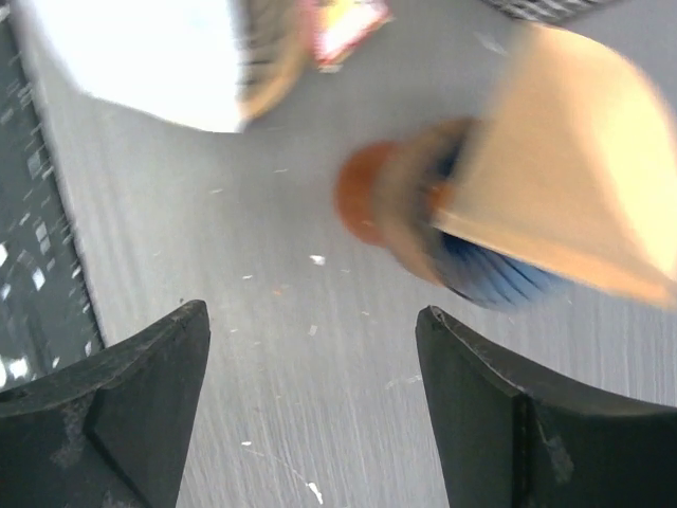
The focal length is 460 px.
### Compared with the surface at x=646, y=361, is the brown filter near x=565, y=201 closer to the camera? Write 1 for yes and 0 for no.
1

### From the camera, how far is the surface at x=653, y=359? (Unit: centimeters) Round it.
50 cm.

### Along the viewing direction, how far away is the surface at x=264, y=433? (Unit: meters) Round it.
0.42 m.

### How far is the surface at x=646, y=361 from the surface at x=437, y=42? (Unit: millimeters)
399 mm.

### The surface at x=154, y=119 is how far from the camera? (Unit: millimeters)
358 mm.

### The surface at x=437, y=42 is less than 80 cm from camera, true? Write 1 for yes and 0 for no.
1

